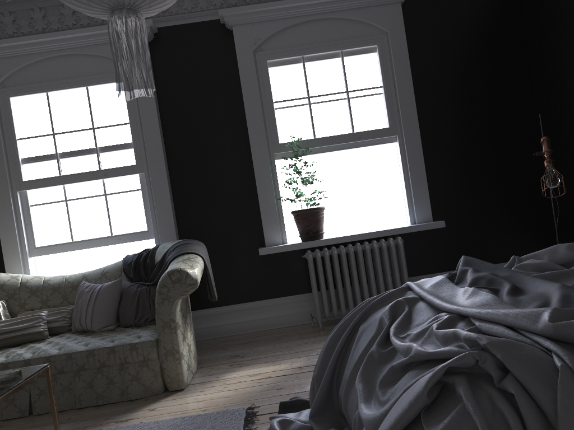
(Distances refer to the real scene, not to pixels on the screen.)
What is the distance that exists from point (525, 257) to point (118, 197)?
4.12 meters

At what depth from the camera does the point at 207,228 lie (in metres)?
5.48

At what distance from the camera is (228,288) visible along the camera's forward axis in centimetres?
550

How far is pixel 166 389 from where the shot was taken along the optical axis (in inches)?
154

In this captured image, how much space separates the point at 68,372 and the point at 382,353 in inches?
108

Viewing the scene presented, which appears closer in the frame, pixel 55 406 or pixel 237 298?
pixel 55 406

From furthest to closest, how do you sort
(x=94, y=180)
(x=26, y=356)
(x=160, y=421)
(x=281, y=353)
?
(x=94, y=180)
(x=281, y=353)
(x=26, y=356)
(x=160, y=421)

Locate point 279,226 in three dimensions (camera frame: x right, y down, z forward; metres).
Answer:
(-0.08, 0.02, 5.41)

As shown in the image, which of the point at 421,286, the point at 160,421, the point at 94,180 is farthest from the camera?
the point at 94,180

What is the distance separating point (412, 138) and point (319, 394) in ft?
11.4

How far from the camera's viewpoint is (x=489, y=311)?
1859 millimetres

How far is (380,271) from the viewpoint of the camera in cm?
515

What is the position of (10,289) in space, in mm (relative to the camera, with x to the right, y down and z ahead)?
(-2643, 615, 4748)

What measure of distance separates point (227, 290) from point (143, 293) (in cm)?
126

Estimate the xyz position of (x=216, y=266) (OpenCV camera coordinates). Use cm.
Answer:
(-78, 46, 549)

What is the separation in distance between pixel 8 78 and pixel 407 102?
429 cm

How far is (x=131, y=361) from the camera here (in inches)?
151

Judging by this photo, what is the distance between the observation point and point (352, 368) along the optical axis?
2.43 m

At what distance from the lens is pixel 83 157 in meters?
5.35

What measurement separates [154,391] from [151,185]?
232 centimetres

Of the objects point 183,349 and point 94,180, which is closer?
point 183,349

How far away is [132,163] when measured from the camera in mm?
5366

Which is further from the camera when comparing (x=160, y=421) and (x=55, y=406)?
(x=160, y=421)
